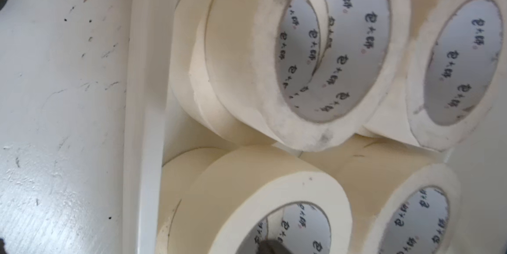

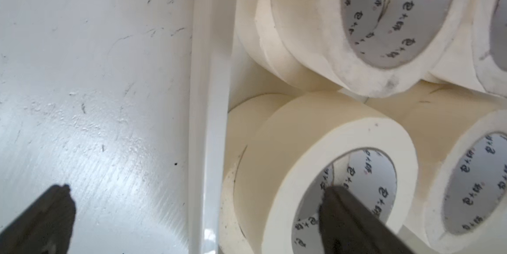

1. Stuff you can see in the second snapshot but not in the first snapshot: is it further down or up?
down
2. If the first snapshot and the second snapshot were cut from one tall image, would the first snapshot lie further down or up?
up
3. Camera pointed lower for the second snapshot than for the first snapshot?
yes
